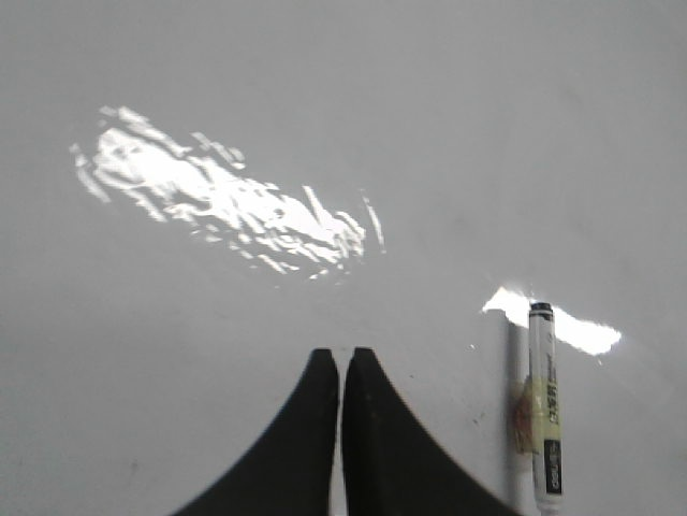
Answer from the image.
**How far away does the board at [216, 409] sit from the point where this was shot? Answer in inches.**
Around 8.9 inches.

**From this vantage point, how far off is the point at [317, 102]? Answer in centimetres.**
The depth is 28.6 centimetres.

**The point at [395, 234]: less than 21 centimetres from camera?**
no

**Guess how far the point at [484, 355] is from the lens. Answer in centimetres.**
It's roughly 32.3 centimetres from the lens.

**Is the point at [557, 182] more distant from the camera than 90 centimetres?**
no

